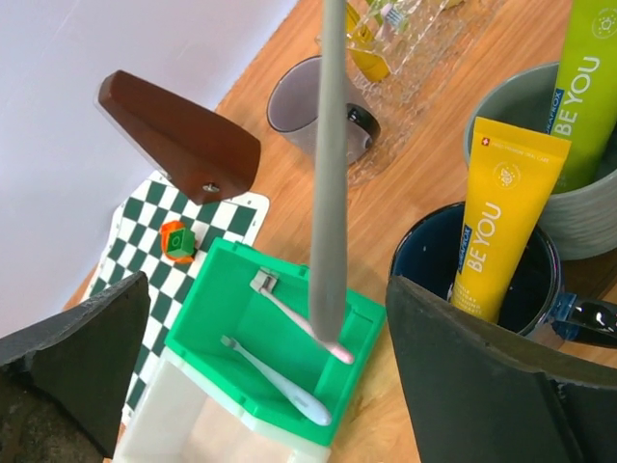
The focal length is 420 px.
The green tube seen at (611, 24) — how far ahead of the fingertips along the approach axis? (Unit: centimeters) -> 13.0 centimeters
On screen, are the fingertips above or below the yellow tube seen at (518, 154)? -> below
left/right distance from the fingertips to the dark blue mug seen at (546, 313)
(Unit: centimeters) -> right: 13.2 centimeters
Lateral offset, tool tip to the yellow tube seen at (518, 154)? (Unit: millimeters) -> right: 119 millimeters
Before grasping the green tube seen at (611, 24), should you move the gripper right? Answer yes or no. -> yes
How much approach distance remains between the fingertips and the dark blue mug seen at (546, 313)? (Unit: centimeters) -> 1.5 centimeters
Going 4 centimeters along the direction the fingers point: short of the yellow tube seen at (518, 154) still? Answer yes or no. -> yes
